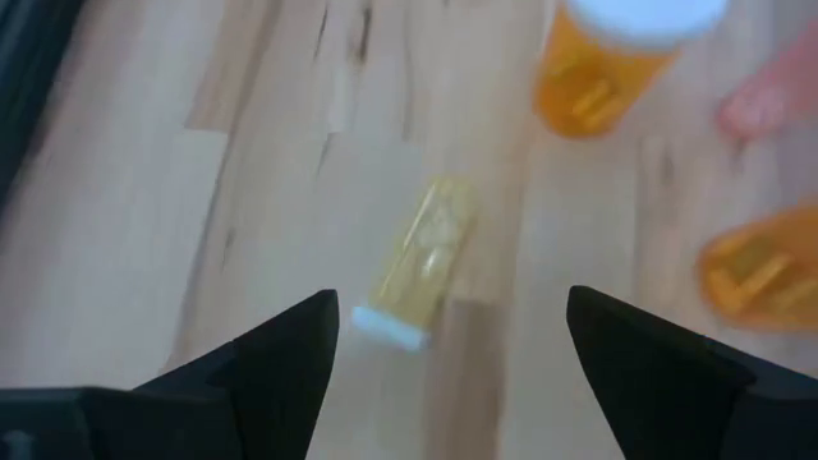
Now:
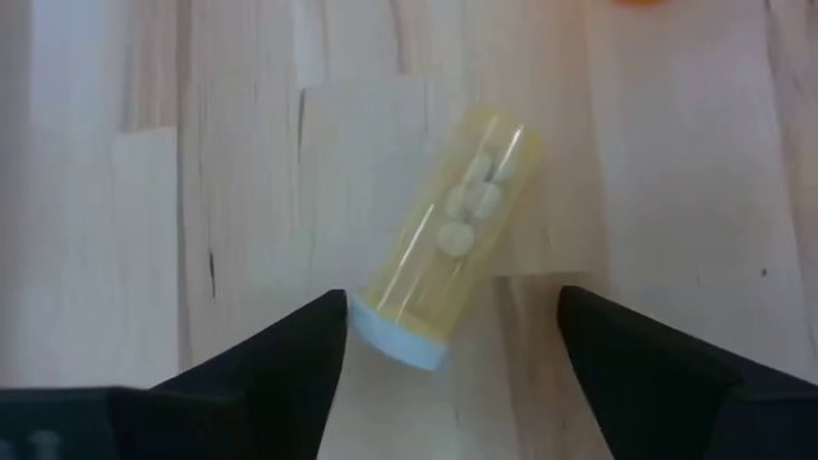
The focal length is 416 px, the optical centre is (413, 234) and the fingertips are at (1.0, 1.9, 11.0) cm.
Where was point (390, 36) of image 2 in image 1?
[401, 112]
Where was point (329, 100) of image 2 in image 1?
[349, 146]
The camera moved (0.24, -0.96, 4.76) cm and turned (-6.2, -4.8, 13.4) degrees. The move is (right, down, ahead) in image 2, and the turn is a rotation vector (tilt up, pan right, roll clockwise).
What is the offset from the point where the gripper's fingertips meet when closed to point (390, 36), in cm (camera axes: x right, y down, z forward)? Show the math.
Same point in image 1: (401, 112)
Lens distortion: small, but there's too little parallax to triangulate reliably
Depth by eye ≈ 12.7 cm
Right of the camera = (x − centre x) × depth ÷ focal length = (390 − 413) × 12.7 ÷ 416 = -0.7 cm
Down from the camera = (y − centre y) × depth ÷ focal length = (36 − 234) × 12.7 ÷ 416 = -6.0 cm
Offset = (right, down, depth) − fingertips = (-0.7, -6.0, 12.7) − (1.0, 1.9, 11.0) = (-1.7, -7.9, 1.7) cm
Would closing now pinch that exact spot? no
